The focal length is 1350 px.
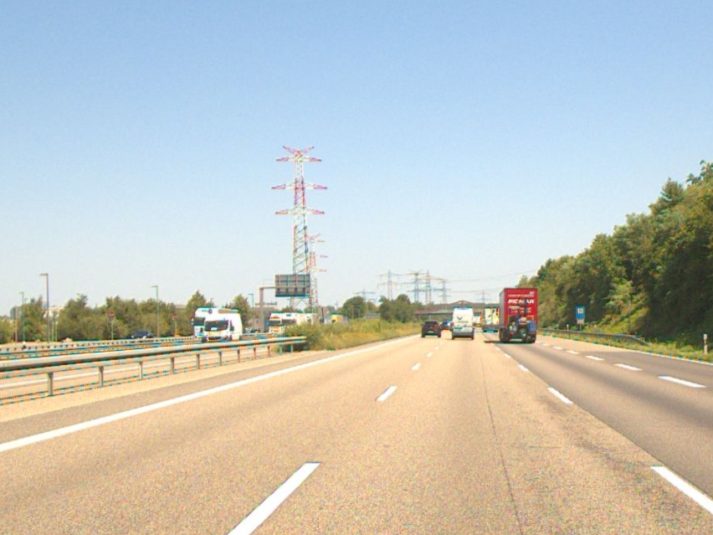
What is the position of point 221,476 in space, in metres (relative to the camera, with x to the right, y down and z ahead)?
(-1.36, 2.02, 13.80)

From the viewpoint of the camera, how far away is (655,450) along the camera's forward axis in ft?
54.6

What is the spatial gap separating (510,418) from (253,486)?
10010 mm

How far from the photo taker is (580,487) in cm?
1281

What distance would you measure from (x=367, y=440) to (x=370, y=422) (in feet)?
11.4

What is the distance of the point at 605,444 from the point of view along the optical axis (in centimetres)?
1765

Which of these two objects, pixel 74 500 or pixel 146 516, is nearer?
pixel 146 516

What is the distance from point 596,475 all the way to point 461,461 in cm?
195

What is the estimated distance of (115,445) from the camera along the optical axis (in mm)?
17261

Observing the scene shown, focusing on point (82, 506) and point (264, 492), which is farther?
point (264, 492)

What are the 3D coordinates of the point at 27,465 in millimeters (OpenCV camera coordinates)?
(-3528, 2040, 14936)

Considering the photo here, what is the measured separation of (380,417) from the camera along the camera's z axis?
22.7m

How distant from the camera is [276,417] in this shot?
22.5 metres

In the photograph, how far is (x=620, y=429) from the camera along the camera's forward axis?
19.8 meters

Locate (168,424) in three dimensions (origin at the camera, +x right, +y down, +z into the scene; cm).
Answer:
(-285, 229, 2100)

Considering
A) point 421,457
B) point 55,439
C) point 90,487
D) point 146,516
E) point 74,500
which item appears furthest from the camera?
point 55,439

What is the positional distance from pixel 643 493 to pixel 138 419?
37.7 feet

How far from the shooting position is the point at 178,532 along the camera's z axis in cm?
1016

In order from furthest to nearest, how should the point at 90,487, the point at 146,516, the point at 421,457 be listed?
the point at 421,457
the point at 90,487
the point at 146,516

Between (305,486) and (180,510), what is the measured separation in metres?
1.99

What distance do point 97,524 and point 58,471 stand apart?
3882 millimetres

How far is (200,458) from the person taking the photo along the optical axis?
618 inches

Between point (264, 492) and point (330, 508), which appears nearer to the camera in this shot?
point (330, 508)
